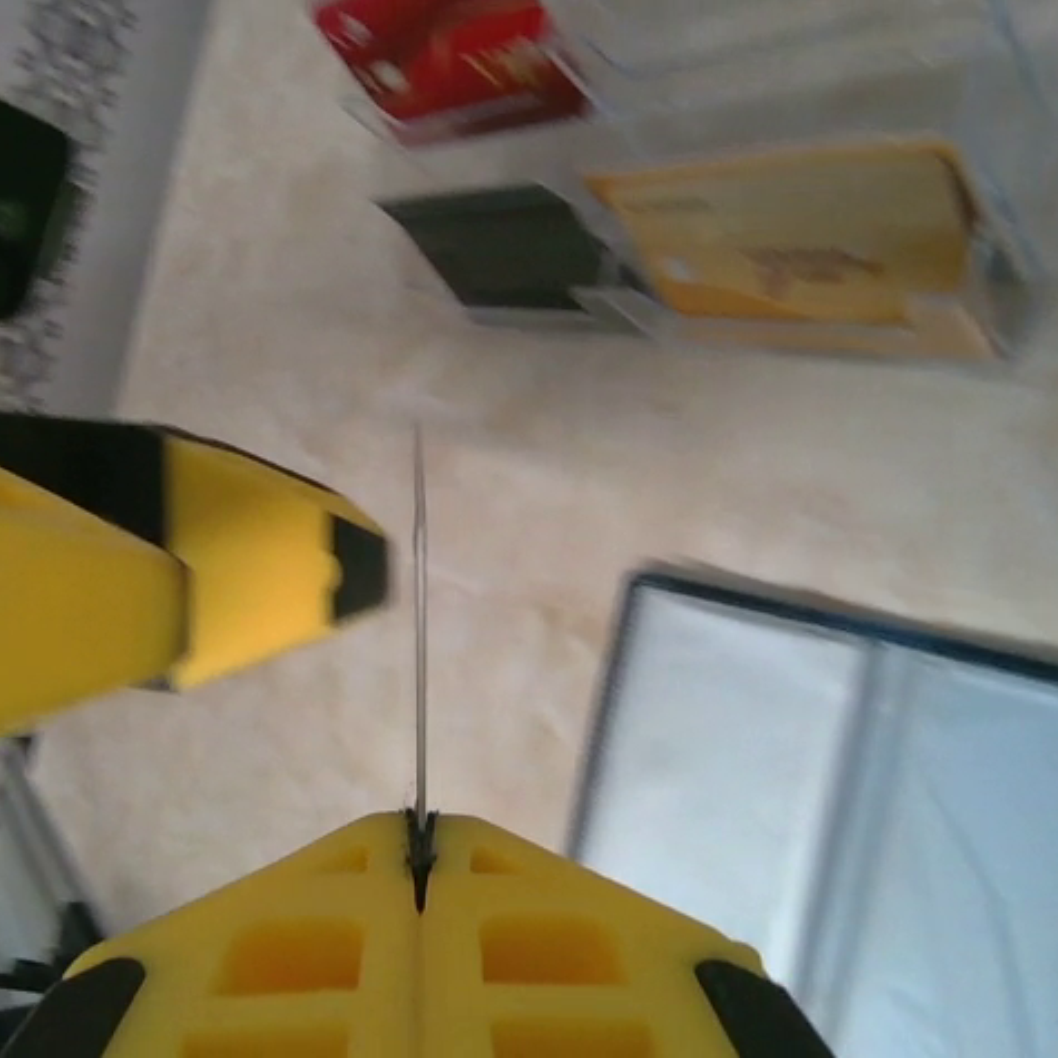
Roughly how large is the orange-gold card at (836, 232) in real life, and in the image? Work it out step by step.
Real span ≈ 8.2 cm
Opposite edges: (631, 232), (972, 232)
Span in the image = 972 - 631 = 341 px
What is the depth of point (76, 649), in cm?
11.1
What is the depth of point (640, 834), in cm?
23.7
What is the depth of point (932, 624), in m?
0.198
